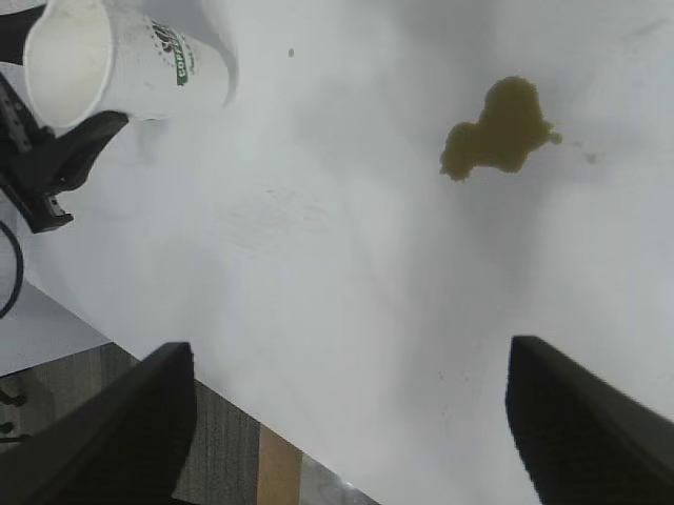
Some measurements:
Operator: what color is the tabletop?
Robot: the tabletop is white, or a very light grey.
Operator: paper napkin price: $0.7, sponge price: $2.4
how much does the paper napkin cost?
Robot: the paper napkin costs $0.7.
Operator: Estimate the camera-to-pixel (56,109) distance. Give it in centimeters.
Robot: 33.3
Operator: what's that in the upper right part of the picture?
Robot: it's a small brown puddle of spilled liquid, probably coffee.
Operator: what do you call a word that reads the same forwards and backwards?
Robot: it's called a palindrome.
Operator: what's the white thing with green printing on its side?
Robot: a paper coffee cup
